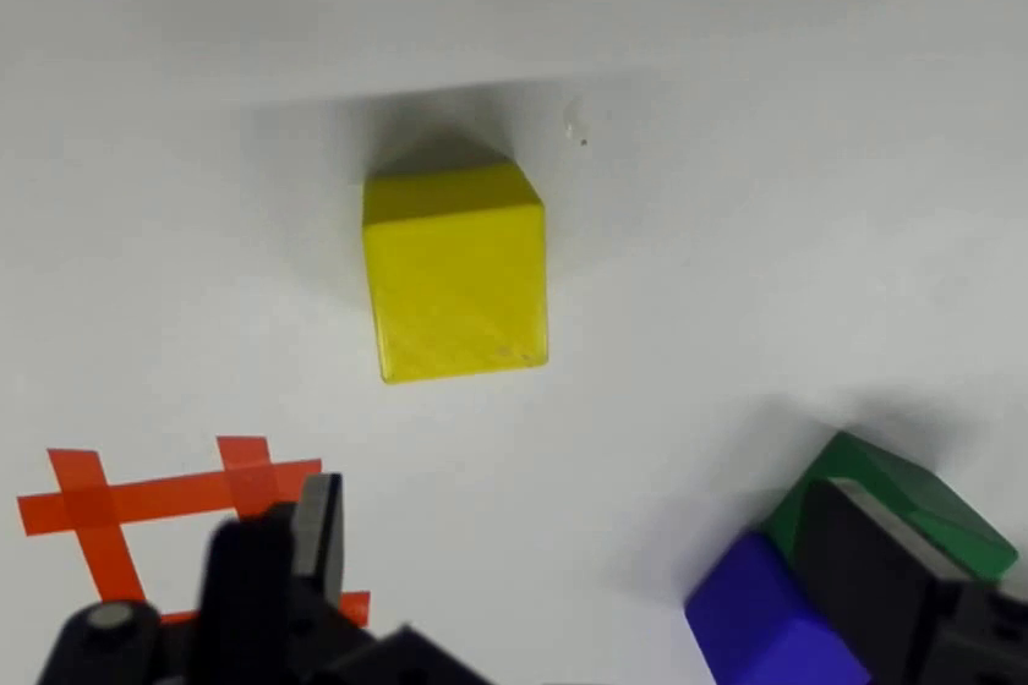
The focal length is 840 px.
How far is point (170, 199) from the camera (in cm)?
27.3
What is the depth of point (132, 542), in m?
0.337
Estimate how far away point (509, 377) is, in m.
0.307
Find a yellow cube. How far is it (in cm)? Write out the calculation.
Location: (459, 290)
Edges: (370, 282), (545, 261)
Size in pixels = √((545 − 370)² + (282 − 261)²) = 176 px
Actual size ≈ 4.9 cm
Depth = focal length × actual size / size in pixels = 840 × 4.9 / 176 = 23.4 cm
